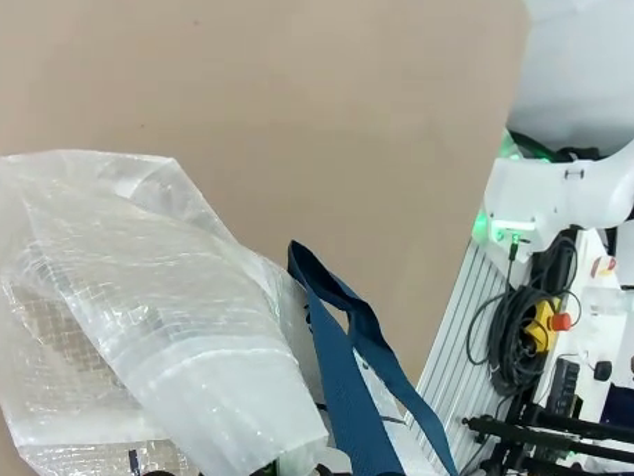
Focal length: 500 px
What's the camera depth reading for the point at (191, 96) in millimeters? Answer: About 337mm.
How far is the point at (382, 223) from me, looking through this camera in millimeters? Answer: About 466mm.
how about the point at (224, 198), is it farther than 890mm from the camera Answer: No.
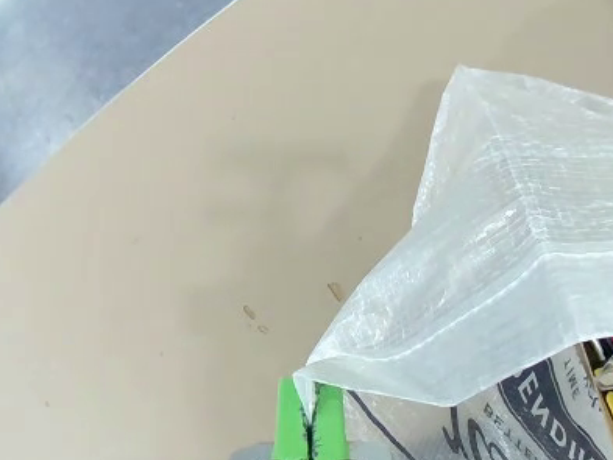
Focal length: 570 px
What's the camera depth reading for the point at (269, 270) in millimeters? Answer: About 354mm.
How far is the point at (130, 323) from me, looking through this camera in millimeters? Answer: About 375mm.
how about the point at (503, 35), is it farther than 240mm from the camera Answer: Yes.
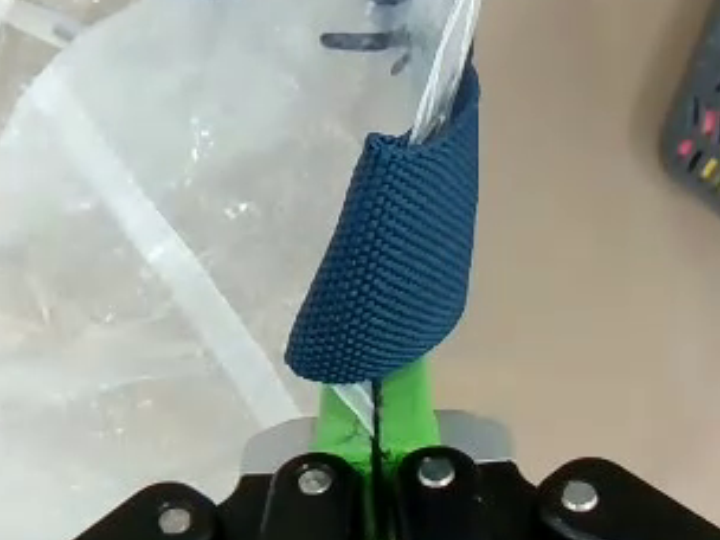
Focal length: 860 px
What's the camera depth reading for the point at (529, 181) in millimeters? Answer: About 334mm.
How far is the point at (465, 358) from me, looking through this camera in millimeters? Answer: About 351mm.
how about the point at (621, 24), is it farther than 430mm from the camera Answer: No.
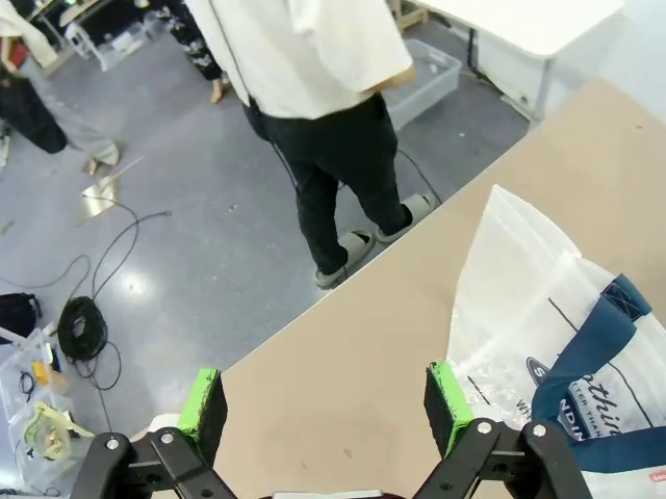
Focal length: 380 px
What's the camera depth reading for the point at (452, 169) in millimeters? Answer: About 1564mm.
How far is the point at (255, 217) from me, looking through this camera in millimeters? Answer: About 1686mm.
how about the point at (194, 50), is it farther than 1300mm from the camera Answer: Yes.
